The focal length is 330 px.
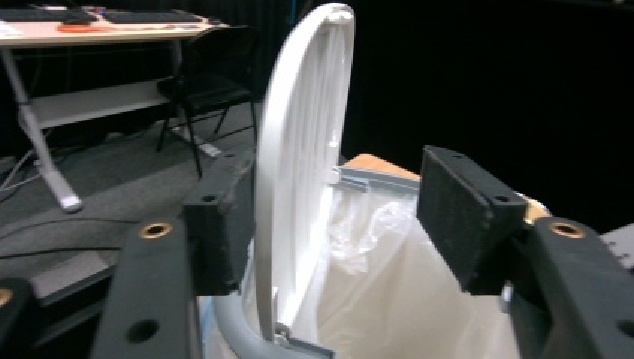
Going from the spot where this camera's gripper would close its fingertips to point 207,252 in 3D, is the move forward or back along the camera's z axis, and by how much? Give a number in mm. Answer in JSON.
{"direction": "back", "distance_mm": 34}

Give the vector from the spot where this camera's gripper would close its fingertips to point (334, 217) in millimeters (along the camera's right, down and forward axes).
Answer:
(5, 30, 166)

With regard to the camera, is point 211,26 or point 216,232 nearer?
point 216,232

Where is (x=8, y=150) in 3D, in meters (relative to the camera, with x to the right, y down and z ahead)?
(-1.520, -0.145, 1.586)

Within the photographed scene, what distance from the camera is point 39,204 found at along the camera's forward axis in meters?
1.479

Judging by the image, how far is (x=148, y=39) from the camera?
4.350 ft

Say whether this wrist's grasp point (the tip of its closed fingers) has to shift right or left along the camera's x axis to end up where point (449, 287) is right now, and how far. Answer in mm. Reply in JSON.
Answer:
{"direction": "right", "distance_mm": 100}

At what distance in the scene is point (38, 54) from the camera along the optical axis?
1499 mm

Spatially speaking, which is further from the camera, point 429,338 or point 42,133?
point 42,133

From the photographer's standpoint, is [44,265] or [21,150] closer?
[44,265]

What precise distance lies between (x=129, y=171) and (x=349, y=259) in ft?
6.026

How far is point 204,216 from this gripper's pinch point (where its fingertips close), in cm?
5.2

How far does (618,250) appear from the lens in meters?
0.423

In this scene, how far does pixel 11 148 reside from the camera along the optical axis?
1.589m

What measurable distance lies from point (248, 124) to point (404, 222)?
2138 mm

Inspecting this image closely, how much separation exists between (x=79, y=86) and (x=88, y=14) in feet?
1.456

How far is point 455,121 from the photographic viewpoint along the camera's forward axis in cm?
113.3

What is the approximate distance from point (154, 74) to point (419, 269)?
2.099 m

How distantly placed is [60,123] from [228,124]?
941mm

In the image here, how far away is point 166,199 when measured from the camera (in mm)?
1623

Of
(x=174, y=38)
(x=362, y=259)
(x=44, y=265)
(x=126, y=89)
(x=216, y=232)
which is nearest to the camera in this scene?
(x=216, y=232)

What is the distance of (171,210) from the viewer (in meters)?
1.565

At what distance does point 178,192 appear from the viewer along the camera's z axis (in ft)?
5.531

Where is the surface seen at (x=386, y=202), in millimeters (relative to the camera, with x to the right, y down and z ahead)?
(58, 19, 274)

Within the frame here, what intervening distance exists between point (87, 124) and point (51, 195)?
0.490 metres

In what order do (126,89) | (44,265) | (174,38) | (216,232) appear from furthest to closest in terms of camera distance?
(126,89), (174,38), (44,265), (216,232)

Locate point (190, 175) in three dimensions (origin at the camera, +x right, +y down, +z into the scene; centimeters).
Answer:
(-70.9, -2.2, 181.6)
